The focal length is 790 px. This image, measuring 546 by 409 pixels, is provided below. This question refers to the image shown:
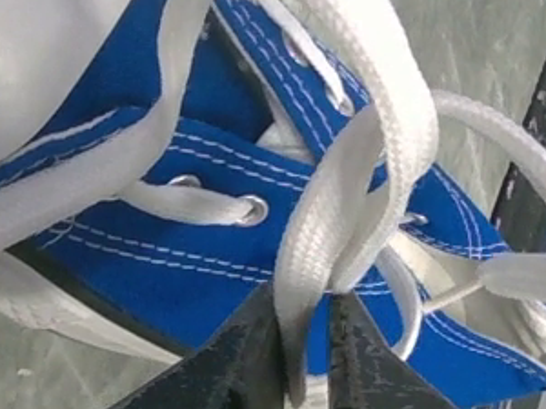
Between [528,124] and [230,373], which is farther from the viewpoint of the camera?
[528,124]

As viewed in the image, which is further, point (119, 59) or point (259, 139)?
point (259, 139)

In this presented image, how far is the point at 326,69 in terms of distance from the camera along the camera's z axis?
173 mm

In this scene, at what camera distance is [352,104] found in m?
0.182

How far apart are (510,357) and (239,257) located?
11.7cm

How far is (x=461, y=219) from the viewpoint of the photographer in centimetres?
21.0

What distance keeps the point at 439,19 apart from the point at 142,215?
19.7 cm

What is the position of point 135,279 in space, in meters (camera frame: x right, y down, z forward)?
(-0.028, 0.015, 0.166)

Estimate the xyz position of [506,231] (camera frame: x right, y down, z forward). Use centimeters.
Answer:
(11.8, 1.4, 38.5)

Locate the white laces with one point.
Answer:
(370, 111)

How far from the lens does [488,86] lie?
13.91 inches

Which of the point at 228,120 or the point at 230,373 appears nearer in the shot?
the point at 230,373

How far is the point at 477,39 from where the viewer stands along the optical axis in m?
0.340

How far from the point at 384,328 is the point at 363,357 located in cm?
11.7

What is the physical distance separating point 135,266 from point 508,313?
0.447ft

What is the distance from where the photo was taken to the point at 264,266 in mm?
186

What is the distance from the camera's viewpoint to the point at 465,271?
0.227 m

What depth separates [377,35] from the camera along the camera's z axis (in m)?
0.096
